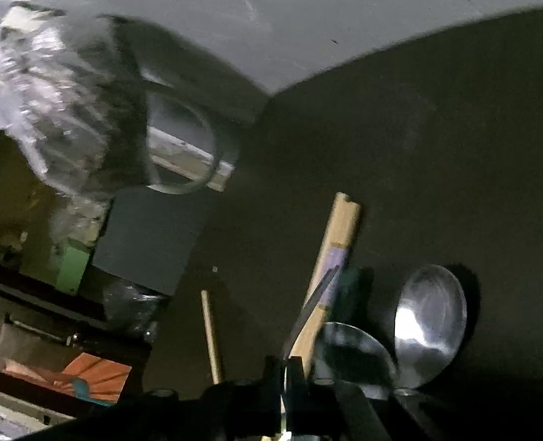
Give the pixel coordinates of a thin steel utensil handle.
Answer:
[306, 311]

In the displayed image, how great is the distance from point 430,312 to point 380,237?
6.4cm

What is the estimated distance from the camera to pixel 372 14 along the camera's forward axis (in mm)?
268

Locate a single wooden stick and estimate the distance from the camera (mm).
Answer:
(210, 333), 341 mm

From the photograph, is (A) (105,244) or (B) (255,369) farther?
(A) (105,244)

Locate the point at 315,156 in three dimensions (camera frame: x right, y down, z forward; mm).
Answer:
(38, -56, 317)

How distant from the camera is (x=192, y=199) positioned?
1.17 meters

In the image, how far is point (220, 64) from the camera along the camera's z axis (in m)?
0.51

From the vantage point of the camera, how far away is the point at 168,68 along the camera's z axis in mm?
593

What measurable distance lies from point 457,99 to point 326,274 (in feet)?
0.43

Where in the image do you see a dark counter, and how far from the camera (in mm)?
(524, 180), 132 mm

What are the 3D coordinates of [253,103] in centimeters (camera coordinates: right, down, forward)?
(-3.1, -20.1, 61.0)

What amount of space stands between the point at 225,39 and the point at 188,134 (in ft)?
1.02

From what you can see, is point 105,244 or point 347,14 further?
point 105,244

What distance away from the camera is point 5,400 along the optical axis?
663 mm

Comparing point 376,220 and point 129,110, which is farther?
point 129,110

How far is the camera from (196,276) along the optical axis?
47.0cm

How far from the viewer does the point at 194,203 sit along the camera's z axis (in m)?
1.17

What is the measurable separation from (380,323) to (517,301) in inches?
2.81

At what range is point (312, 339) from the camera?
0.20m
